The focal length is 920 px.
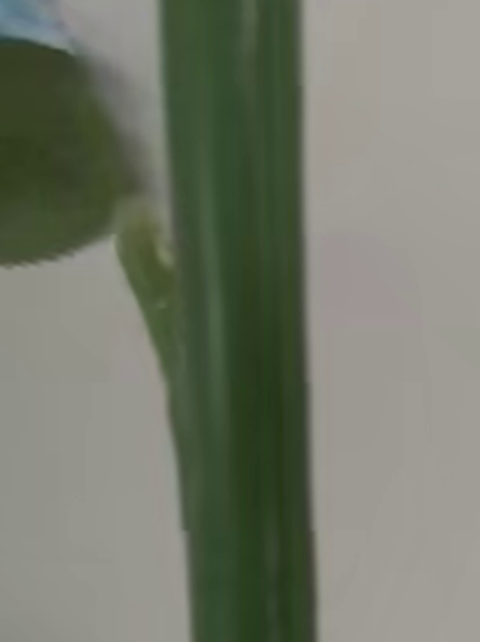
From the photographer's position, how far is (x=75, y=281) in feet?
1.03

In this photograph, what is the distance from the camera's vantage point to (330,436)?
0.866 feet

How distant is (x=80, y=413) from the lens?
30.1 centimetres

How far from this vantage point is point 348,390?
0.870ft

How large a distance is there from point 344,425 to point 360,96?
0.10 meters

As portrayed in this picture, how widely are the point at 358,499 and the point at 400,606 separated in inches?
1.24

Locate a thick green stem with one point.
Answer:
(240, 339)

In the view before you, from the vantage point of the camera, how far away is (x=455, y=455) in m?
0.25

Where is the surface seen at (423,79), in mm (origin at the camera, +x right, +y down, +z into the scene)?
(56, -73, 280)

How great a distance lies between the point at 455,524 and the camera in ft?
0.80

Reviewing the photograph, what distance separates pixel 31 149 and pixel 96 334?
2.73 inches

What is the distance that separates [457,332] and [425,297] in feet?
0.05

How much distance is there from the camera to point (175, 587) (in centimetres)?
27.1

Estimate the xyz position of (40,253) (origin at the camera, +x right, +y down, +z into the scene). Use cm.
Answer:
(-6.9, -2.3, 32.1)

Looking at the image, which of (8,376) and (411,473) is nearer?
(411,473)

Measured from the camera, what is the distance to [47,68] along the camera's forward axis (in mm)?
298
